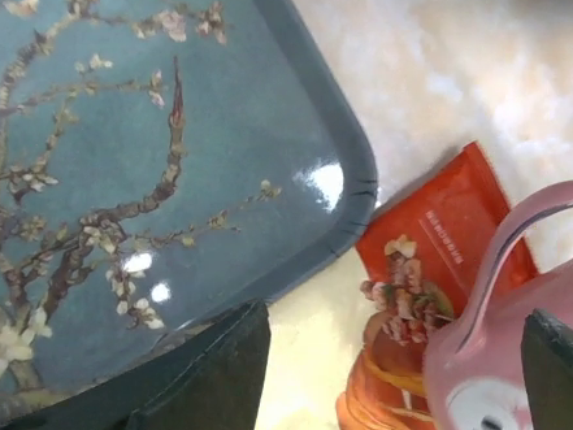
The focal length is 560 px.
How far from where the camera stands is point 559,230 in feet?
1.116

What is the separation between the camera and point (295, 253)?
0.935ft

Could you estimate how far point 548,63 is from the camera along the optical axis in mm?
348

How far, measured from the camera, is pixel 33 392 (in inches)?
9.82

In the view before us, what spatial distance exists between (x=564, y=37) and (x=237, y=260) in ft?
0.856

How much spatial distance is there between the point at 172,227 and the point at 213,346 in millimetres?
160

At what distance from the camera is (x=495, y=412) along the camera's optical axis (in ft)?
0.692

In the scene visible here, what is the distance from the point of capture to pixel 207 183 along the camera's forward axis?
27.5 cm

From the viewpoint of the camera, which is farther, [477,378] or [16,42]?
[16,42]

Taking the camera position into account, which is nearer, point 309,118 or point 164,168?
point 164,168

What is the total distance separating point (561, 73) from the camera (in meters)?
0.350

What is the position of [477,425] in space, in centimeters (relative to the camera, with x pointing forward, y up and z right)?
(21.5, -8.6, 7.7)

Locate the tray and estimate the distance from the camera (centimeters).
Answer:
(26,199), 25.4 centimeters

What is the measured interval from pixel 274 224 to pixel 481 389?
12.6 cm

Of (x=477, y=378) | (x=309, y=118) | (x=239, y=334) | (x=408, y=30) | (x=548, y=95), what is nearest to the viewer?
(x=239, y=334)

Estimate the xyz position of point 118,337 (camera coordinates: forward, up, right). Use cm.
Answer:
(26.0, -5.4, -7.2)

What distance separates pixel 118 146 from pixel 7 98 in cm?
4.5

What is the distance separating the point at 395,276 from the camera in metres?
0.280
